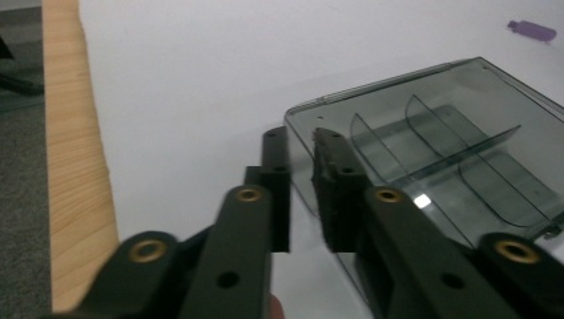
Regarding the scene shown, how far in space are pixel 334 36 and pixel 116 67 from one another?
0.224m

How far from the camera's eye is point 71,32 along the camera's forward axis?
12.00 inches

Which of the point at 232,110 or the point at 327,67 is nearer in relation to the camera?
the point at 232,110

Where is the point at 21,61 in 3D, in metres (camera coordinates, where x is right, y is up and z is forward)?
(-0.948, 0.358, 1.046)

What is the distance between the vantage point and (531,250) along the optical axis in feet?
0.193

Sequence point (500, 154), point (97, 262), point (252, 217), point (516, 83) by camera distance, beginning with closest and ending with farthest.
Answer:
point (252, 217) < point (97, 262) < point (500, 154) < point (516, 83)

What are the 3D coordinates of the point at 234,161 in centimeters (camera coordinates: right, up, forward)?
(-3.4, -0.1, 20.7)

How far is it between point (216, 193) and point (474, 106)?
24.8cm

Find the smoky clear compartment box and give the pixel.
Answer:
(451, 153)

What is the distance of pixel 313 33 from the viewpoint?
0.321 metres

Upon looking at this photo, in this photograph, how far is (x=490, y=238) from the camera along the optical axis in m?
0.062

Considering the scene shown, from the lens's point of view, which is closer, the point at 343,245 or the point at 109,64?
the point at 343,245

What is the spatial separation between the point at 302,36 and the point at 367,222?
286 millimetres

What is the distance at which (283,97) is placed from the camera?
0.830ft

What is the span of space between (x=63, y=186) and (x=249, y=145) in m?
0.133

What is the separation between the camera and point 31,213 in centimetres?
74.3

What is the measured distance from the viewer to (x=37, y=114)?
0.940 m

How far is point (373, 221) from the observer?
70mm
